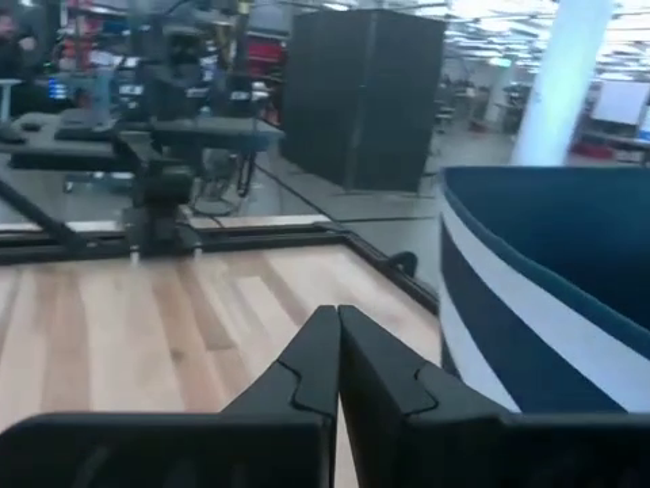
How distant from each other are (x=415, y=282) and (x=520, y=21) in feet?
14.16

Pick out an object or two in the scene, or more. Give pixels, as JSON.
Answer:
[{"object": "basket", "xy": [591, 285]}]

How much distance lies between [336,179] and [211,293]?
12.375 ft

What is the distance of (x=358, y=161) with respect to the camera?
4203 mm

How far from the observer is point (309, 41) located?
4291 mm

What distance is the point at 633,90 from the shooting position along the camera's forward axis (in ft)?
11.66

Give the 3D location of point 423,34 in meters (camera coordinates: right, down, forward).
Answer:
(0.863, -1.858, 3.966)

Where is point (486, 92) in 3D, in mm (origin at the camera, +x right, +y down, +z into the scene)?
(1566, -1471, 4393)

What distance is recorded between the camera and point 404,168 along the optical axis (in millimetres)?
4344

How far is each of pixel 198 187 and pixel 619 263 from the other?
60.5 cm

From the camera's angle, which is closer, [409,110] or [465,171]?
[465,171]

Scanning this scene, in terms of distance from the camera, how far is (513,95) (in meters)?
4.33

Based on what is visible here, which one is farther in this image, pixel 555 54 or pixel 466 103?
pixel 466 103

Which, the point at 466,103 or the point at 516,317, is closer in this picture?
the point at 516,317

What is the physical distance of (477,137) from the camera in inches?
177.34

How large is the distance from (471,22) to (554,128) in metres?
1.33

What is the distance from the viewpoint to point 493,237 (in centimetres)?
32.0

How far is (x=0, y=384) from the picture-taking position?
42.2 cm
